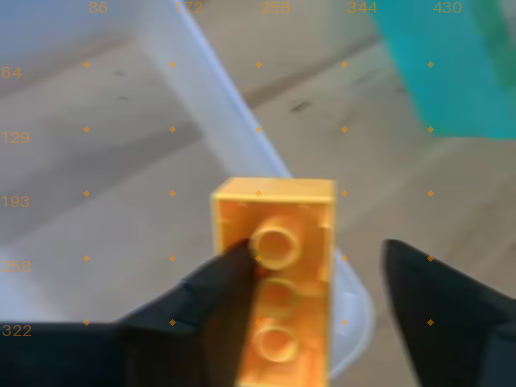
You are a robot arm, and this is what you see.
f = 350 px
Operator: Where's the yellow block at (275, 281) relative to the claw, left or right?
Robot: left
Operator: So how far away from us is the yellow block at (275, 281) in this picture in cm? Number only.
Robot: 9.4
